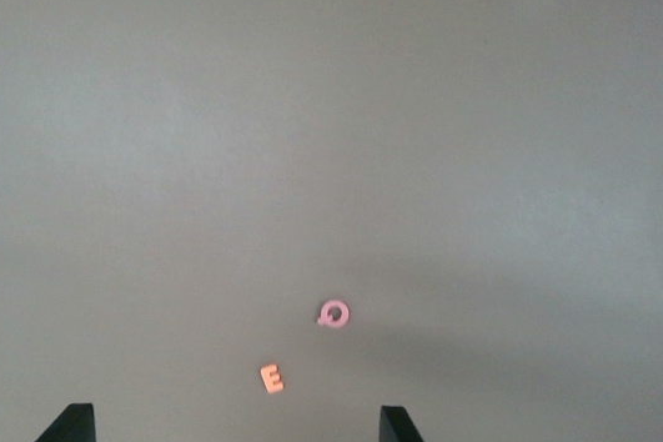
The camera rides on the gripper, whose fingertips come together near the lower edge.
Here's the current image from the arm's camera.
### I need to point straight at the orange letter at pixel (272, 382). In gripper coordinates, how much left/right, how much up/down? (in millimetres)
Shift 16 mm right and 139 mm down.

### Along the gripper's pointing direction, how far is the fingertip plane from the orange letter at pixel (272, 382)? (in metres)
Roughly 0.42 m.

